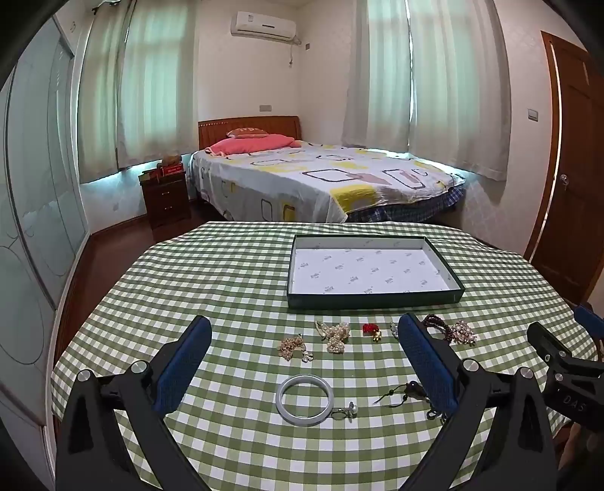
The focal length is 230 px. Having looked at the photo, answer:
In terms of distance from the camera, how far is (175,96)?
5.576 ft

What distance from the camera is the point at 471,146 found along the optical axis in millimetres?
1288

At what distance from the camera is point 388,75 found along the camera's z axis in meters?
1.544

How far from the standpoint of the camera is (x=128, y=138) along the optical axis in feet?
5.068

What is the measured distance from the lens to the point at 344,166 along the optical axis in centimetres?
120.3

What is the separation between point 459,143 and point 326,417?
6.215 feet

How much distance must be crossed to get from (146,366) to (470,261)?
66.1 cm

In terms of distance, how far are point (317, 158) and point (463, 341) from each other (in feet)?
4.706

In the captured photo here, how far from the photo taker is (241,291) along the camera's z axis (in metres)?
0.418

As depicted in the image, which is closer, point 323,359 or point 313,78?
point 323,359

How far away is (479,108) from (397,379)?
1889mm

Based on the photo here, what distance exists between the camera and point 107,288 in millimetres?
1113

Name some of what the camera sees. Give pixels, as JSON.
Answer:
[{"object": "pale bangle", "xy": [305, 399]}]

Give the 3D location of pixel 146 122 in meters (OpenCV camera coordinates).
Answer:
(-1.590, -1.301, 1.642)

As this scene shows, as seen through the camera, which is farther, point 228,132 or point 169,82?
point 228,132

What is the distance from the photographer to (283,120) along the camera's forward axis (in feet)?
8.663

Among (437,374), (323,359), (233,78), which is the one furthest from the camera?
(233,78)

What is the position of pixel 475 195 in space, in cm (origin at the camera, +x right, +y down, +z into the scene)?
(136.2, -46.2, 145.1)
